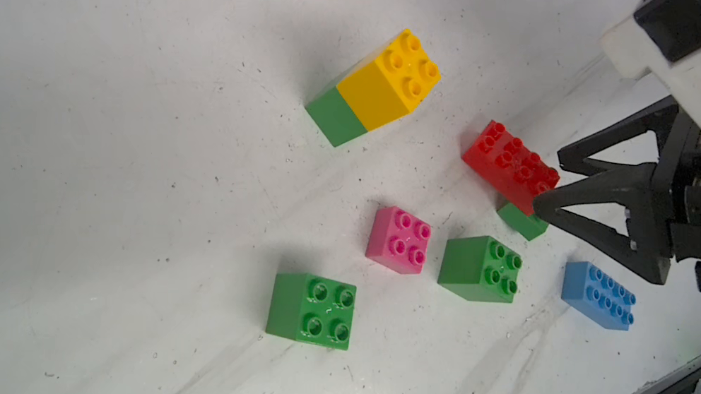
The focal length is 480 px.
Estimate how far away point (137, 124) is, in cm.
24.9
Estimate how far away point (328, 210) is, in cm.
29.8
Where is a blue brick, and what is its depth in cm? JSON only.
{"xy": [594, 293], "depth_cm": 37.6}
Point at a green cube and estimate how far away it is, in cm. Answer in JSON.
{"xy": [311, 302], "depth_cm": 23.9}
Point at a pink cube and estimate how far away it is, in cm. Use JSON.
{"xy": [401, 234], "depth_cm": 29.8}
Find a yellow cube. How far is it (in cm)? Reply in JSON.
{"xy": [396, 75], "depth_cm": 23.9}
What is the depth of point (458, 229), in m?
0.348
